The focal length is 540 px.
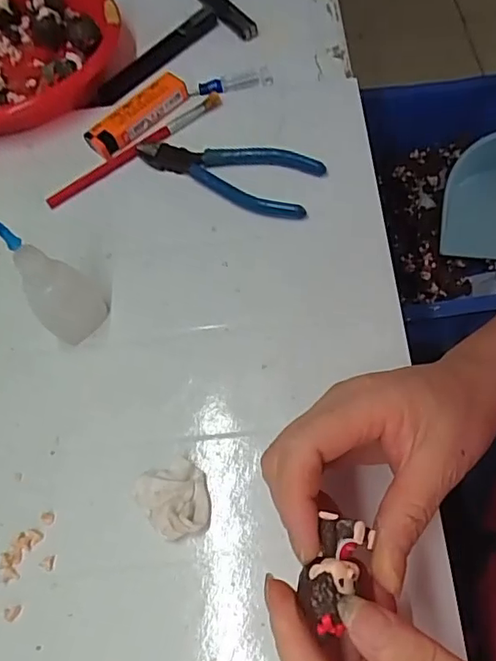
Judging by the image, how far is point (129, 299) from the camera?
35.3 cm

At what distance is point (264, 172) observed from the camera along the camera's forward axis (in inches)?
14.97

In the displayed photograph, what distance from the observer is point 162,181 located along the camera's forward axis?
1.279 feet

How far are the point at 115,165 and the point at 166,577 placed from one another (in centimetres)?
27.5

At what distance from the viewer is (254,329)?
33.1 cm

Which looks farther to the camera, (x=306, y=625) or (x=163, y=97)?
(x=163, y=97)

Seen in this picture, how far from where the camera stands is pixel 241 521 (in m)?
0.274

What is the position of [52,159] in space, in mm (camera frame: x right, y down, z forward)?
(-138, -119, 429)

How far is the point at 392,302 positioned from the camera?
1.061ft

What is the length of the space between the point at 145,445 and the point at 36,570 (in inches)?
3.29

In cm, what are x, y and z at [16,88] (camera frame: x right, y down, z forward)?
(-16.6, -17.2, 44.5)

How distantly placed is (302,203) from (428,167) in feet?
1.898

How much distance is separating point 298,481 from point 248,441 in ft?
0.323

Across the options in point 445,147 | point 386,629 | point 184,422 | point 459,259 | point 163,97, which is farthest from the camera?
point 445,147

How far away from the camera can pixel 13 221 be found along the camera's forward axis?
39.3 centimetres

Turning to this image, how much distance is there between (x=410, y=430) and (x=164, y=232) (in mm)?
223

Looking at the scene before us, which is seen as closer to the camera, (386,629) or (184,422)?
(386,629)

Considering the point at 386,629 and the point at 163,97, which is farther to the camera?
the point at 163,97

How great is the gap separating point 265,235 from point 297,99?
0.117m

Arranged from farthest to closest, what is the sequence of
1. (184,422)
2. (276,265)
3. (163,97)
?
(163,97), (276,265), (184,422)

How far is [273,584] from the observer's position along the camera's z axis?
0.196 m

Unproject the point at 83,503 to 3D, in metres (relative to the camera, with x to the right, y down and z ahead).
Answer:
(-0.088, 0.095, 0.294)

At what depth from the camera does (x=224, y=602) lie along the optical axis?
0.257 meters
